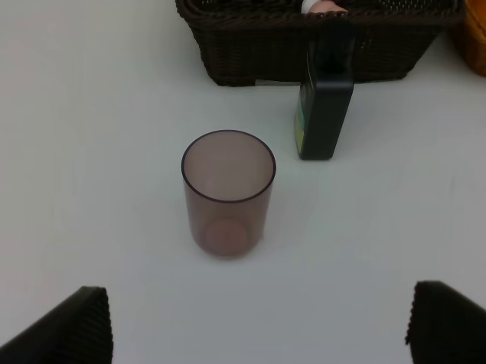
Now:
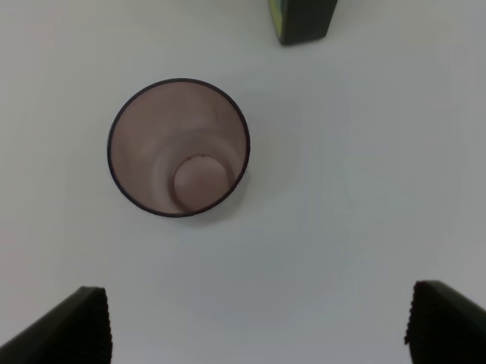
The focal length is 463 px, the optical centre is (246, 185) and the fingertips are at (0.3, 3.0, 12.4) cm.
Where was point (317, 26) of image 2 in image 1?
[326, 146]
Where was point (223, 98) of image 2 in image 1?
[267, 151]
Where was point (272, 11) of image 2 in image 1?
[297, 134]
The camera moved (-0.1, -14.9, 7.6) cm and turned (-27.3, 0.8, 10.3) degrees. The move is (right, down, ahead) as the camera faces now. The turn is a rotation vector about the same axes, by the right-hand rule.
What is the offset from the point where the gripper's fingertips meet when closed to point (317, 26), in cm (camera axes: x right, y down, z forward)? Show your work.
Same point in image 1: (326, 146)
Lens distortion: small
Corrected for the turn = (326, 146) rotated by (27.3, -0.8, -10.3) degrees = (301, -121)
Shift in y = -121 - 26 = -147 px
Pixels from centre = -121 - 185 = -306 px
Depth = (focal length * move down - pixels from centre * move ahead) / shift = (463 * (-14.9) - (-306) * 7.6) / (-147) = (-6898.7 - (-2325.6)) / (-147) = -4573.1 / (-147) = 31.1 cm
Right of the camera = (x - centre x) * depth / focal length = (317 - 246) * 31.1 / 463 = 4.8 cm
Down from the camera = (y - centre y) * depth / focal length = (26 - 185) * 31.1 / 463 = -10.7 cm
From the fingertips = (right, down, depth) - fingertips = (4.8, -10.7, 31.1) - (0.3, 3.0, 12.4) = (4.5, -13.7, 18.7) cm
Would the fingertips close on that exact spot? no
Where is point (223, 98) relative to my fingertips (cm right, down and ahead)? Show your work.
Same point in image 1: (267, 151)
Lens distortion: small
Corrected for the turn = (267, 151) rotated by (27.3, -0.8, -10.3) degrees = (234, -101)
Shift in y = -101 - 98 = -199 px
Pixels from centre = -101 - 185 = -286 px
Depth = (focal length * move down - pixels from centre * move ahead) / shift = (463 * (-14.9) - (-286) * 7.6) / (-199) = (-6898.7 - (-2173.6)) / (-199) = -4725.1 / (-199) = 23.7 cm
Right of the camera = (x - centre x) * depth / focal length = (223 - 246) * 23.7 / 463 = -1.2 cm
Down from the camera = (y - centre y) * depth / focal length = (98 - 185) * 23.7 / 463 = -4.5 cm
From the fingertips = (right, down, depth) - fingertips = (-1.2, -4.5, 23.7) - (0.3, 3.0, 12.4) = (-1.5, -7.5, 11.3) cm
Would the fingertips close on that exact spot? no
